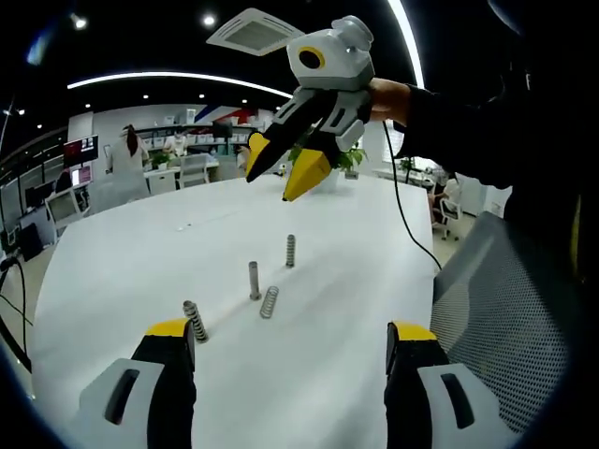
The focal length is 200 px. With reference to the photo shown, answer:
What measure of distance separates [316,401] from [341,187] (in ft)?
3.690

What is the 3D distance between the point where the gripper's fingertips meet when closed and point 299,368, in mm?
96

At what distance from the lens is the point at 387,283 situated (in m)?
0.302

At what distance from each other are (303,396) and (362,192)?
1.055 metres

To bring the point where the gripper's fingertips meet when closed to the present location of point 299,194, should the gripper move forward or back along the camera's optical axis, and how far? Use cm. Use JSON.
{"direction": "forward", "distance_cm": 5.1}

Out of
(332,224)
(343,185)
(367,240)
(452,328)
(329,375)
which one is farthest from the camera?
(343,185)

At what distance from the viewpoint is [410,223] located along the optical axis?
603 mm

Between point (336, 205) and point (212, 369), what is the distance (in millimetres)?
680

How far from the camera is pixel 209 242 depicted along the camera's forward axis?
0.414m

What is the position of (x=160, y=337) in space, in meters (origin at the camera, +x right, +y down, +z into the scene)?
(-0.058, 0.045, 0.062)

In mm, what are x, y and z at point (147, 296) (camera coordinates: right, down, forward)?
(-231, 100, 233)

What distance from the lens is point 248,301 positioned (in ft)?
0.849

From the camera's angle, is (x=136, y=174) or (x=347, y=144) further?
(x=136, y=174)

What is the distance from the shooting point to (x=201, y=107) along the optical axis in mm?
4677

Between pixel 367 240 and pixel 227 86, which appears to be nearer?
pixel 367 240

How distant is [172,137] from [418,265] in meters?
4.930

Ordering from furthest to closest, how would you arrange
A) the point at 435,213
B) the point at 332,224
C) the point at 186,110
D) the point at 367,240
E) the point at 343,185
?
1. the point at 186,110
2. the point at 435,213
3. the point at 343,185
4. the point at 332,224
5. the point at 367,240

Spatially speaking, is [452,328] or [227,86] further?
[227,86]

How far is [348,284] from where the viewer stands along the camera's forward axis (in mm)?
303

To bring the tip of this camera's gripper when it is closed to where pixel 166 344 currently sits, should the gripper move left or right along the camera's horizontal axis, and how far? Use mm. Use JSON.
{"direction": "left", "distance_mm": 57}

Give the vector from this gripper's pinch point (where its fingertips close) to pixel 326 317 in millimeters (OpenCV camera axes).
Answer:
(36, 52, 122)

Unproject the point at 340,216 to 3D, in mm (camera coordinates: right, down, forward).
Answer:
(142, -50, 616)

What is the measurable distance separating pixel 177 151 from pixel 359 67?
4.628 metres

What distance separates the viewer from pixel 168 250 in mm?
368

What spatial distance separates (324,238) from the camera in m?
0.466

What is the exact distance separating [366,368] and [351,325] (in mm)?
65

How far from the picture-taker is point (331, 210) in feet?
2.197
